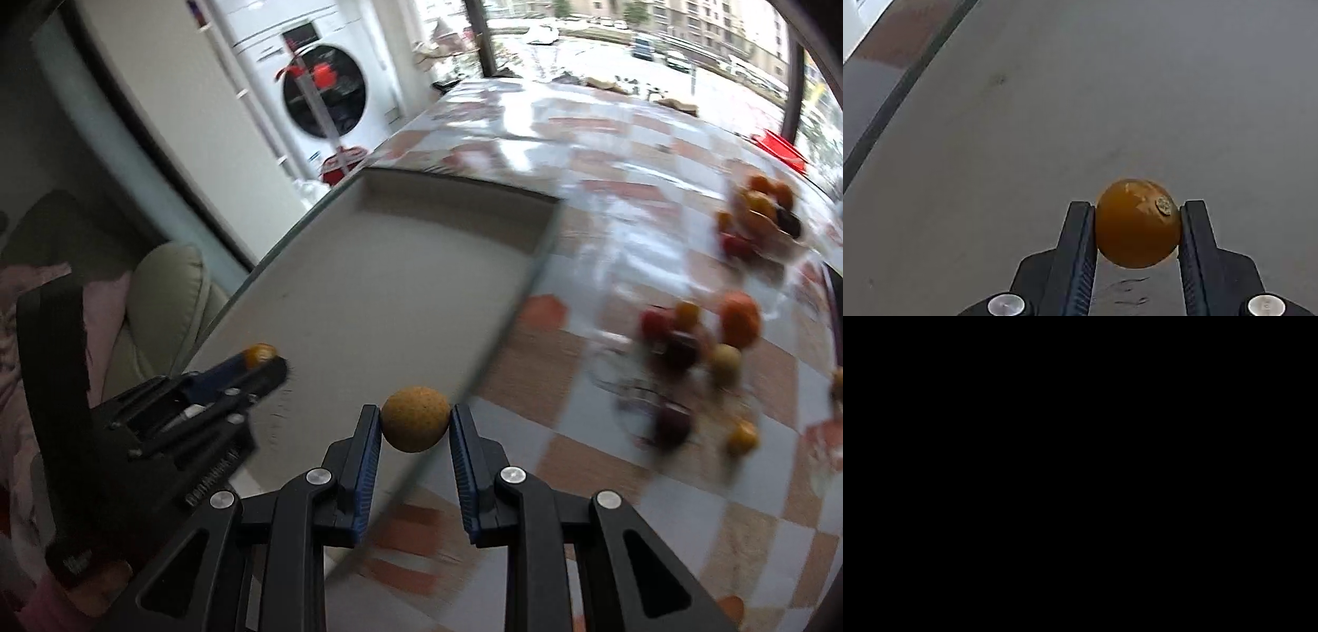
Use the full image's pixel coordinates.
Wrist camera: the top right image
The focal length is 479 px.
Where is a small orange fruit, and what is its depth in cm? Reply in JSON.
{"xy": [1138, 222], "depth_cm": 11.1}
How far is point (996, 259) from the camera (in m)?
0.147
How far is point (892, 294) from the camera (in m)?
0.137
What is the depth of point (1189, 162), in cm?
17.3
